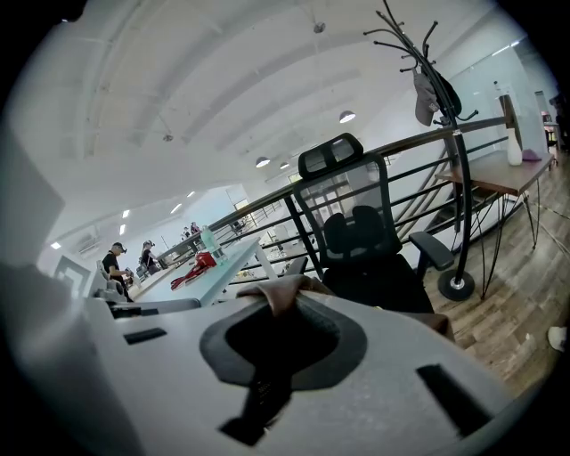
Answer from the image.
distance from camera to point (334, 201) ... 69.0cm
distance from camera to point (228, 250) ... 100.2cm
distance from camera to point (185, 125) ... 235.4cm
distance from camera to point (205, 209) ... 538.5cm
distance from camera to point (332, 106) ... 342.6cm
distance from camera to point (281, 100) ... 295.4cm
